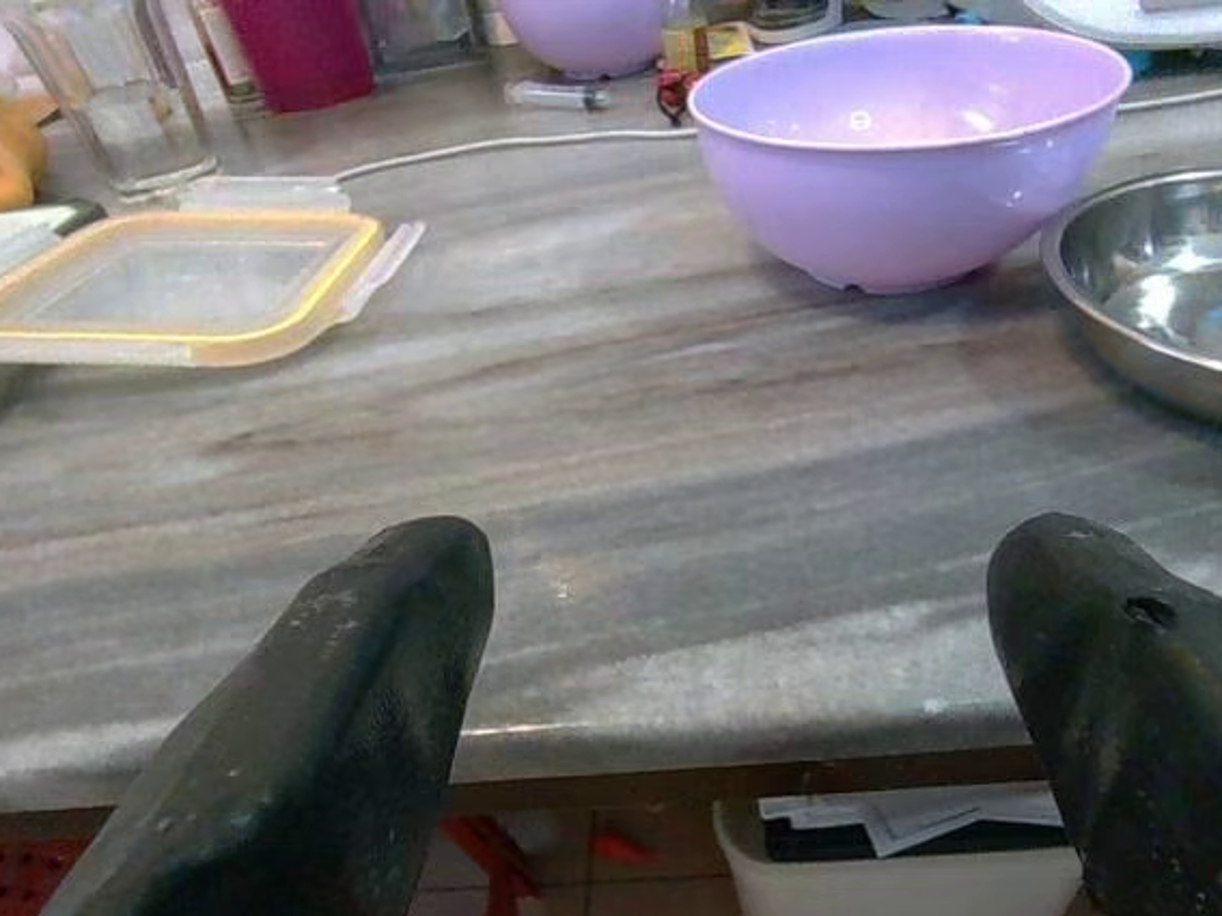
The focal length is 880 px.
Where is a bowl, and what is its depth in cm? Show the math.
Location: (858, 171)
Opposite edges: (719, 185), (1109, 129)
Span in the image = sqrt((1109 - 719)^2 + (185 - 129)^2) = 394 px
Real span ≈ 11.6 cm
Distance = focal length * real span / span in the image = 880 * 11.6 / 394 = 25.9 cm
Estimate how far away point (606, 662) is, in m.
0.19
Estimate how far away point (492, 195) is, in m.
0.42
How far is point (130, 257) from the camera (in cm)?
35.3
